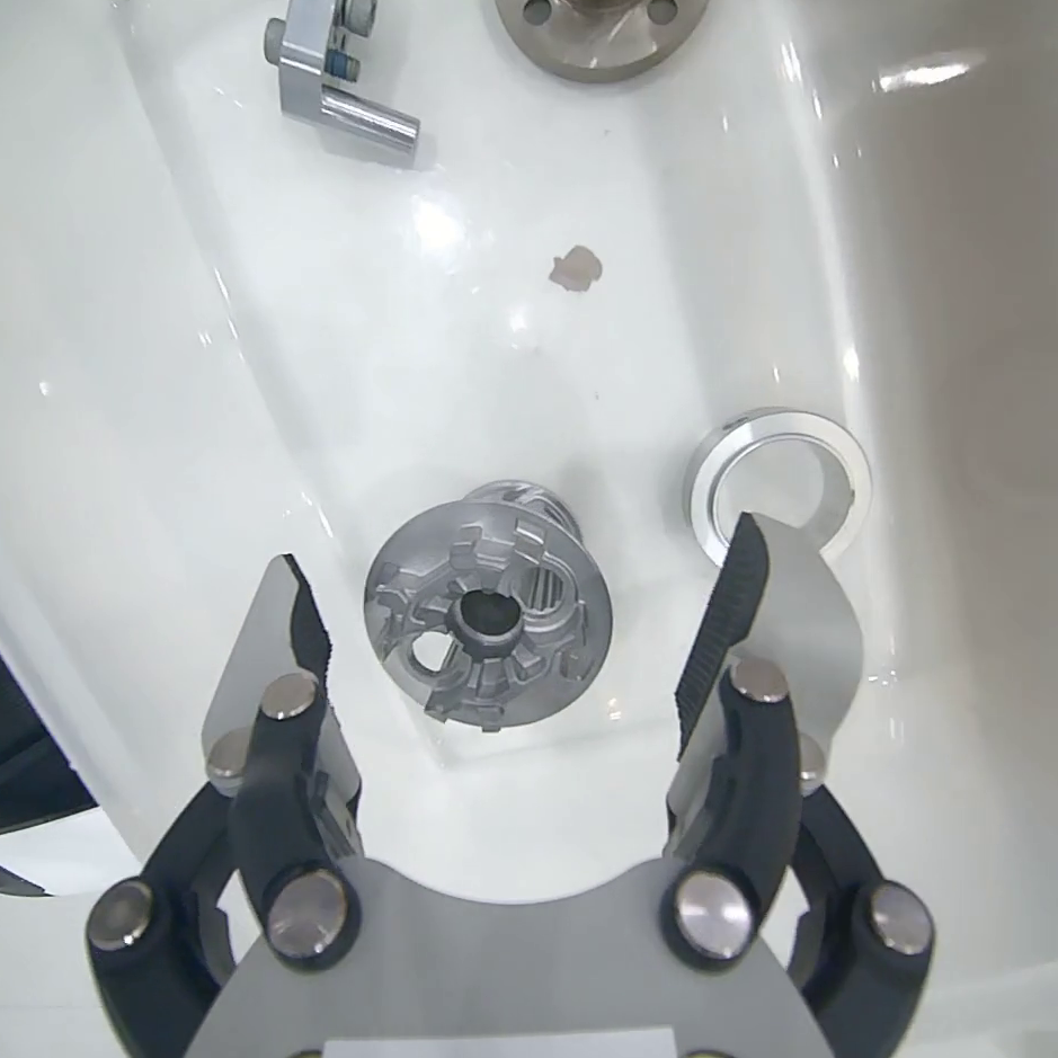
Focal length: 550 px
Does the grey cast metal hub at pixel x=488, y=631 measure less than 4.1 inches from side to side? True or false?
True
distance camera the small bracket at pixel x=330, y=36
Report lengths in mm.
Approximately 123 millimeters
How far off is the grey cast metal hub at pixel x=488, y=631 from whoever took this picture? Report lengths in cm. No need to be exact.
Approximately 13 centimeters
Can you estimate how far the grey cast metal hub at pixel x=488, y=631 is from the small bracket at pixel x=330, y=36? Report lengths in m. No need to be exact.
Approximately 0.15 meters
